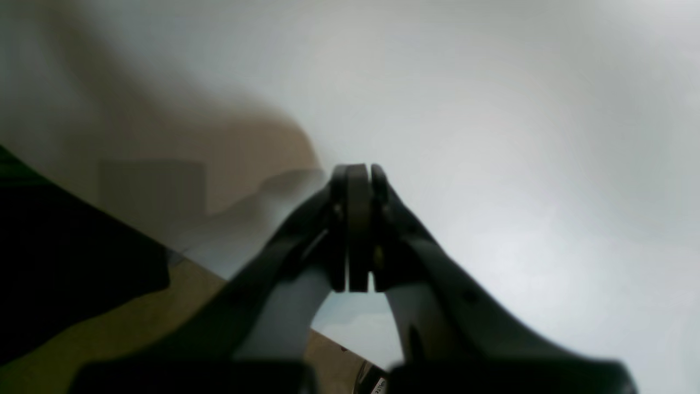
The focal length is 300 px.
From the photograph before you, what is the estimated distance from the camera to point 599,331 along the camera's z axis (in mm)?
152

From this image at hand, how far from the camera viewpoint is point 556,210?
0.482 ft

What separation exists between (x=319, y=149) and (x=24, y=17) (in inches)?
6.48

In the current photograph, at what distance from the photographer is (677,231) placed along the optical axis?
0.149 metres

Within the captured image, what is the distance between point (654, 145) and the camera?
145 millimetres

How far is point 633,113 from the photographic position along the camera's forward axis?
0.144 m

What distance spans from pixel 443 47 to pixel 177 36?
13.1 centimetres

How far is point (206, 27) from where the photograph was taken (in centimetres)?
14.5

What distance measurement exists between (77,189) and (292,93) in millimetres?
121

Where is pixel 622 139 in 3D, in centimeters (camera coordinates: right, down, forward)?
(13.2, -3.0, 14.5)

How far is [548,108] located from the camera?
0.144 meters

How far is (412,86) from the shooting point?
14.5cm

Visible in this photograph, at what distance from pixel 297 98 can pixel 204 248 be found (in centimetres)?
8.9

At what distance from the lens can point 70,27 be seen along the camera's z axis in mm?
146

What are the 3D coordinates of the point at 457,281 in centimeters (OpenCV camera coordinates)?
(2.2, 1.8, 6.5)

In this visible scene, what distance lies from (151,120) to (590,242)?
0.229m

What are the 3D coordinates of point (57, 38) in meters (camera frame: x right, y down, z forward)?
(-0.151, -0.081, 0.146)

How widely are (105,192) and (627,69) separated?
267 mm
